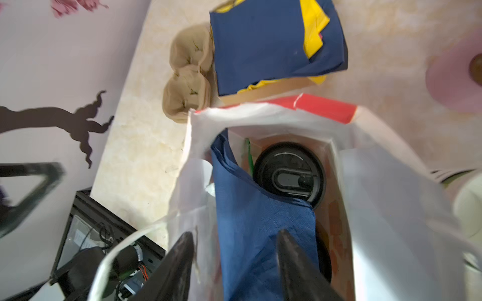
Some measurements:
How much left-right adjustment before the fingers are lined up with the blue napkin near x=250, y=208, in millimeters? A rough figure will do.
Right by 17 millimeters
Left or right of the gripper: the bag near x=391, y=195?
Right
left shift needed to align gripper with the black sip lid near x=289, y=174? Answer yes or no.
No
Tell me the along-axis distance from the gripper's tips to the bag near x=391, y=195. Measure in millimeters. A rough figure will do.
11 millimeters
how much up/down does the arm need to go, in the gripper's frame, to face the bag near x=391, y=195 straight on
Measure in millimeters. A rough figure will do.
Up by 19 millimeters
What advance is still needed to bring the fingertips level with the blue napkin near x=250, y=208, in millimeters? A rough figure will do.
51 millimeters
